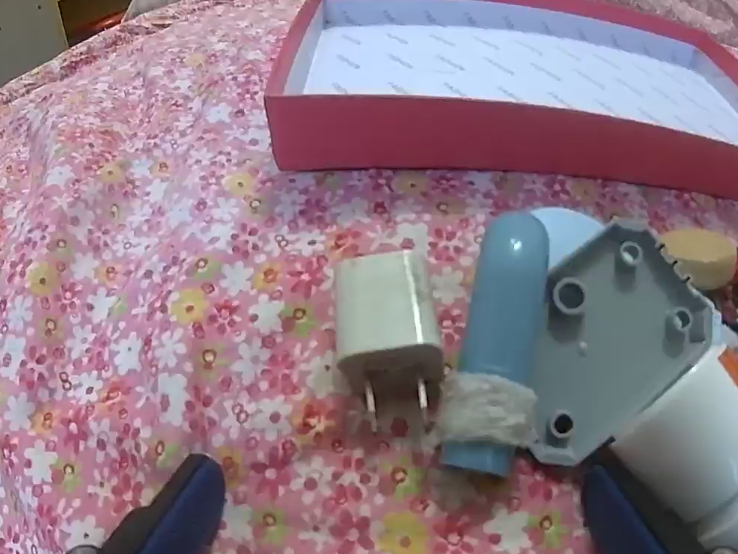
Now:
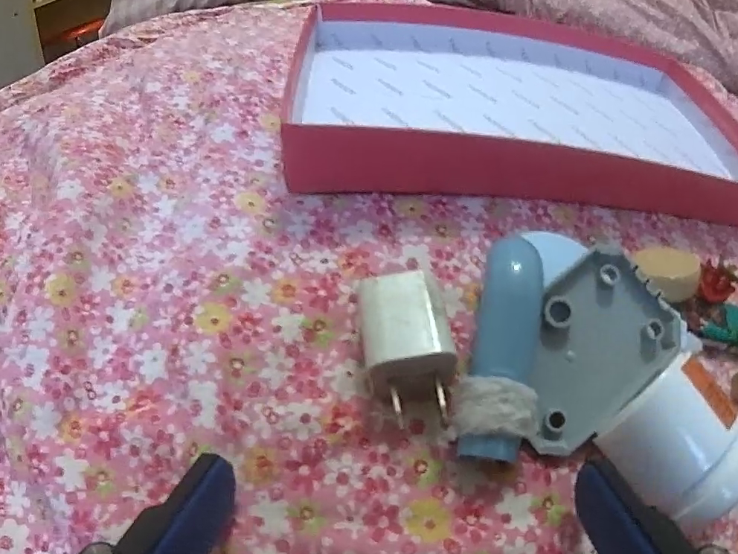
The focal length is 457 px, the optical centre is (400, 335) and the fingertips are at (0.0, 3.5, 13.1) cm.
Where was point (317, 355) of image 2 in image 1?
[295, 346]
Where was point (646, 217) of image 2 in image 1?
[678, 196]
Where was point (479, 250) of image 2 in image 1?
[484, 229]
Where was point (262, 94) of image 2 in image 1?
[262, 73]
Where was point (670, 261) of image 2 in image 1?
[703, 243]
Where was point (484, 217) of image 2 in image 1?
[493, 194]
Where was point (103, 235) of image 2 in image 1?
[90, 221]
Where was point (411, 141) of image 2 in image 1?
[408, 108]
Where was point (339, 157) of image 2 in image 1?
[331, 129]
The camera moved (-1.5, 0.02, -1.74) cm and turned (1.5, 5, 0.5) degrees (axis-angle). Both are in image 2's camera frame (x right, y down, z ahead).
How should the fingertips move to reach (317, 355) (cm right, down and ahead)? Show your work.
Same point in image 1: (295, 346)
Lens distortion: small
Without the rotation = (295, 346) rotated by (-1.5, -5, -0.5) degrees = (252, 360)
Disparity in x = 252 − 317 = -65 px
Pixels from centre = 252 − 400 = -148 px
Depth = (focal length × move right − pixels from centre × move ahead) ÷ disparity = (457 × (-1.5) − (-148) × (-1.74)) ÷ (-65) = (-685.5 − 257.52) ÷ (-65) = -943.02 ÷ (-65) = 14.5 cm
Right of the camera = (x − centre x) × depth ÷ focal length = (317 − 400) × 14.5 ÷ 457 = -2.6 cm
Down from the camera = (y − centre y) × depth ÷ focal length = (355 − 335) × 14.5 ÷ 457 = 0.6 cm
Offset = (right, down, depth) − fingertips = (-2.6, 0.6, 14.5) − (0.0, 3.5, 13.1) = (-2.6, -2.9, 1.4) cm
Between the fingers? no
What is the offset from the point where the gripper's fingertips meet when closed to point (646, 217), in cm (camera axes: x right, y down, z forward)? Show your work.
Same point in image 1: (678, 196)
Lens distortion: too large to triangulate
Depth ≈ 19.6 cm
Right of the camera ≈ 12.1 cm
Down from the camera ≈ -5.8 cm
Offset = (right, down, depth) − fingertips = (12.1, -5.8, 19.6) − (0.0, 3.5, 13.1) = (12.1, -9.3, 6.5) cm
Between the fingers? no
